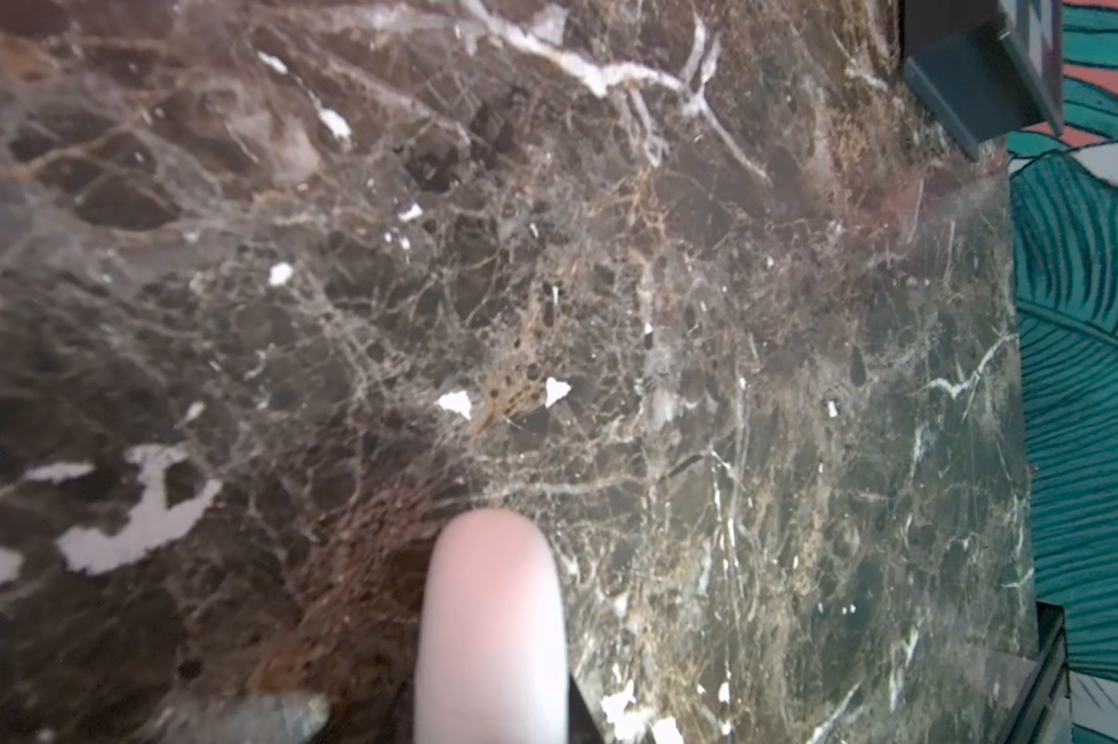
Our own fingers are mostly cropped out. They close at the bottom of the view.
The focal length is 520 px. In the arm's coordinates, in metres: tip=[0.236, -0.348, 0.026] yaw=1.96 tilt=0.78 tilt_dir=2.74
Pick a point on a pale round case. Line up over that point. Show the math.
Pale round case: pixel (487, 637)
Where the gripper would land: (439, 674)
Gap right in the picture ≈ -0.015 m, after correcting for the viewing angle (in raw pixels, the point is right of the landing spot)
Gap up in the picture ≈ 0.020 m
Picture right, in the arm's axes = (cos(yaw), sin(yaw)) = (cos(1.96), sin(1.96)) = (-0.379, 0.925)
Picture up, in the arm's axes = (-sin(yaw), cos(yaw)) = (-0.925, -0.379)
Move = gap right · picture right + gap up · picture up = -0.015 · (-0.379, 0.925) + 0.020 · (-0.925, -0.379) = (-0.013, -0.021) m
Target = tip + move = (0.236, -0.348) + (-0.013, -0.021) = (0.223, -0.369) m
Distance to move = √((-0.013)² + (-0.021)²) = 0.025 m
Lined up already (within 0.02 m)? 0.025 ≥ 0.02, so no
